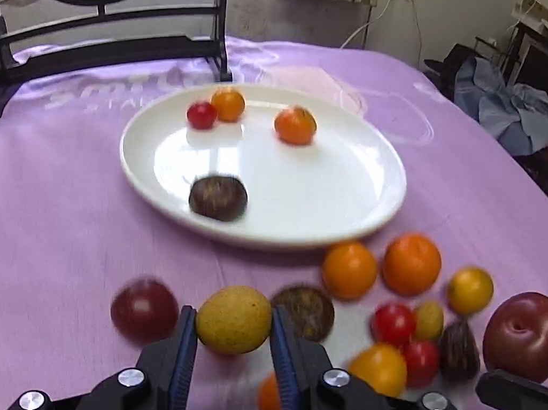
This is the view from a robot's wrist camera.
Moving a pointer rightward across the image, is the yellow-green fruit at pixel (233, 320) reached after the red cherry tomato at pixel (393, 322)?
no
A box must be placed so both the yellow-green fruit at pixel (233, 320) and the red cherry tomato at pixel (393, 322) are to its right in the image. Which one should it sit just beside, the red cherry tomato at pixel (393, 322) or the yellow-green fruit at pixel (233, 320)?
the yellow-green fruit
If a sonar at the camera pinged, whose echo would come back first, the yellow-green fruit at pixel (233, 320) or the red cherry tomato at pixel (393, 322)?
the yellow-green fruit
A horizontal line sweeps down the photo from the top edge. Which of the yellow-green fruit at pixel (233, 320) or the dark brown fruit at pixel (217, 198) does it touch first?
the dark brown fruit
